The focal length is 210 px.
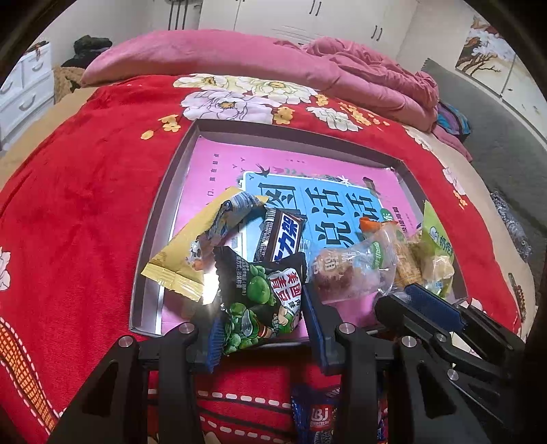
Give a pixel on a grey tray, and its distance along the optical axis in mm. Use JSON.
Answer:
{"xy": [154, 239], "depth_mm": 130}

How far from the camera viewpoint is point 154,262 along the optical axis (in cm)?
11.2

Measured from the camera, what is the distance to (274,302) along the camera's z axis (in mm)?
97

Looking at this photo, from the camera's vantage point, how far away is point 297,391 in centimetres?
10.4

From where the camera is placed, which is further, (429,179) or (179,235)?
(429,179)

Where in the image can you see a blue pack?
(318, 413)

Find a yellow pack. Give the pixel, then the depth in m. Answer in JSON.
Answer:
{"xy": [185, 260], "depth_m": 0.111}

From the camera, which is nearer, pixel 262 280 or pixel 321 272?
pixel 262 280

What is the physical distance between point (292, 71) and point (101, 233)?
21.81 inches

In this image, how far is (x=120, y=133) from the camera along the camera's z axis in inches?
8.22

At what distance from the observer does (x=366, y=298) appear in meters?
0.157

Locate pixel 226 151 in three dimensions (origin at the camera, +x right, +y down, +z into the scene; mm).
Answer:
(-49, -94, 223)

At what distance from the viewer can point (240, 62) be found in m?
0.386

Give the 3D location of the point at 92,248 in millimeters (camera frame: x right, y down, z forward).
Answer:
(-147, 11, 129)

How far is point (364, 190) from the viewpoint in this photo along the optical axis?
0.242 metres

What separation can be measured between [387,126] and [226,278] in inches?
19.99

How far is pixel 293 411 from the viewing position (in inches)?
3.92

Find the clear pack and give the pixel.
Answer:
[345,273]

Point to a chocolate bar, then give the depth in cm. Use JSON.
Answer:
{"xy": [280, 236], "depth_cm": 15.0}

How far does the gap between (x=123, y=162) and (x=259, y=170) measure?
157mm

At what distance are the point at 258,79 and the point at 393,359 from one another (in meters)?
0.529

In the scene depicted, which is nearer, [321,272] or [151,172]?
[321,272]
